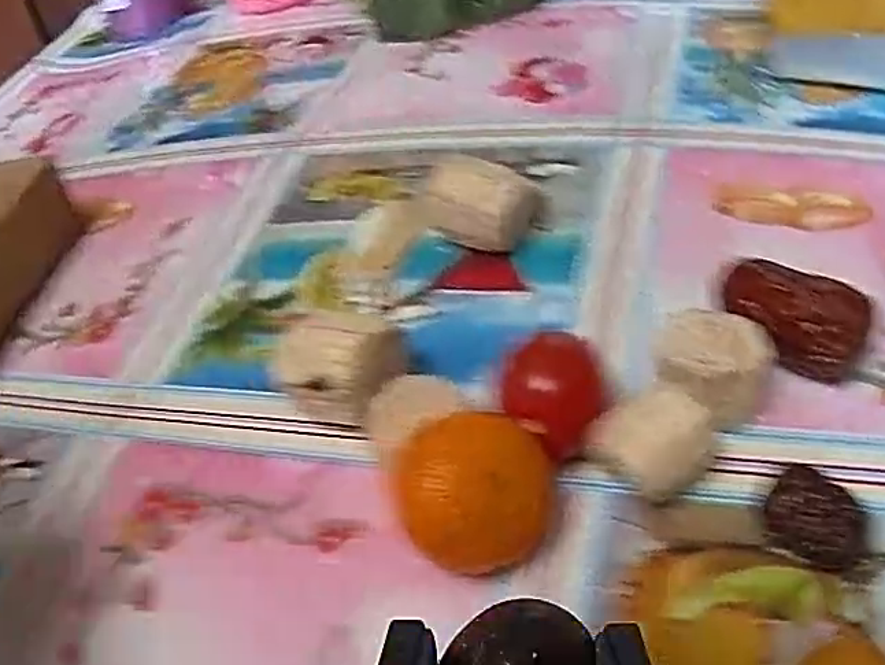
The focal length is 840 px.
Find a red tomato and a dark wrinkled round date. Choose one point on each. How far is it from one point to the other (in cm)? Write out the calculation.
Red tomato: pixel (551, 380), depth ≈ 19.2 cm
Dark wrinkled round date: pixel (808, 517), depth ≈ 17.1 cm
Difference across the image ≈ 6.2 cm
Depth difference = 19.2 - 17.1 = 2.1 cm
Straight-line distance = sqrt(difference across the image^2 + depth difference^2) = sqrt(6.2^2 + 2.1^2) = 6.5 cm
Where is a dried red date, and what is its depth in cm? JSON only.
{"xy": [817, 318], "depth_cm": 19.9}
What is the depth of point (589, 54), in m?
0.352
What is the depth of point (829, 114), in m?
0.296
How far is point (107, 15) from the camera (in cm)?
49.3
